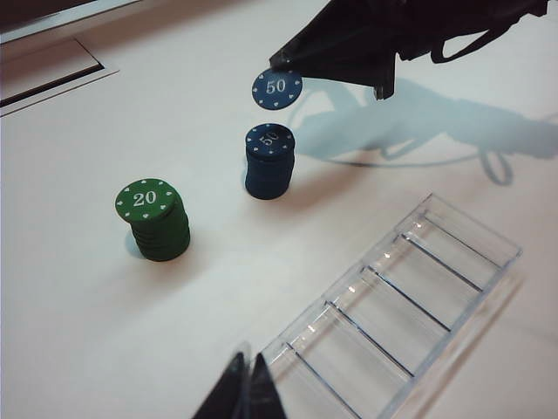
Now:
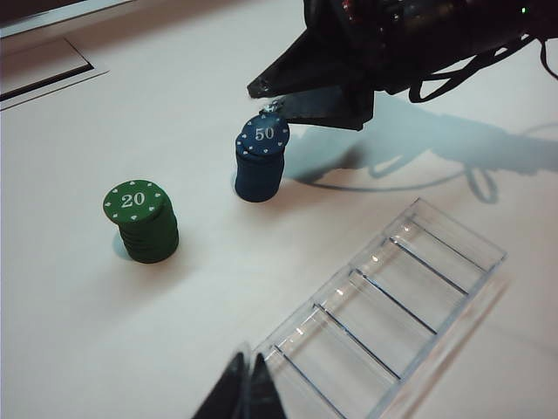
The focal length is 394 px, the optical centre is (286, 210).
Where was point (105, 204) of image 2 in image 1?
[118, 203]
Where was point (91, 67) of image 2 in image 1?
[102, 67]
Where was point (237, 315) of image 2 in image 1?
[249, 313]
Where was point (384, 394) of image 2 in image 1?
[397, 392]
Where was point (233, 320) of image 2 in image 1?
[245, 318]
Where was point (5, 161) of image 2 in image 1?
[19, 161]
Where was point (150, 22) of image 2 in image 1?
[159, 20]
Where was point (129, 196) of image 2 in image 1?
[140, 195]
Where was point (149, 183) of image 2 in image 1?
[160, 182]
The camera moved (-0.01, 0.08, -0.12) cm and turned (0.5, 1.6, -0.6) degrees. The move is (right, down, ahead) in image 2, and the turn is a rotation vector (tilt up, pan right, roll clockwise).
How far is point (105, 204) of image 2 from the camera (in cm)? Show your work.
Match in image 1: (118, 203)
Lens distortion: small
With the camera's turn undone = (118, 203) rotated by (-0.5, -1.6, 0.6) degrees = (105, 205)
Shift in y = 205 − 204 = 1 px, too small to triangulate
Depth by eye ≈ 26.0 cm
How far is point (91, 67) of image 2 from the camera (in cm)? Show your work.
Match in image 1: (102, 67)
Lens distortion: small
With the camera's turn undone = (102, 67) rotated by (-0.5, -1.6, 0.6) degrees = (91, 67)
Shift in x = 91 − 91 = 0 px, too small to triangulate
Depth by eye ≈ 46.1 cm
